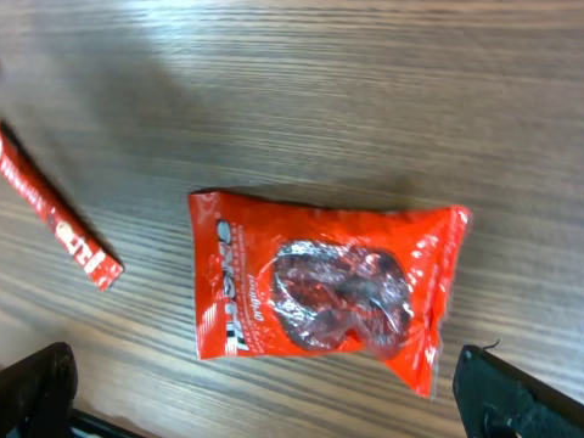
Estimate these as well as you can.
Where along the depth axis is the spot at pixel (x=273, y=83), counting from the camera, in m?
It's roughly 0.22 m from the lens.
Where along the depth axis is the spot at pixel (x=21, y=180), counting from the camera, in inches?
11 in or so.
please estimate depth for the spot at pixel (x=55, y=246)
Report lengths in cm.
Somewhere near 32 cm.
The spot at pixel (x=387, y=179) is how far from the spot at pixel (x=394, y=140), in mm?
Somewhere around 21 mm.
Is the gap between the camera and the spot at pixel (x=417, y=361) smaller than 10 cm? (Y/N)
N
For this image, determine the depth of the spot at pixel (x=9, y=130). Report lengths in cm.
Maybe 29 cm.
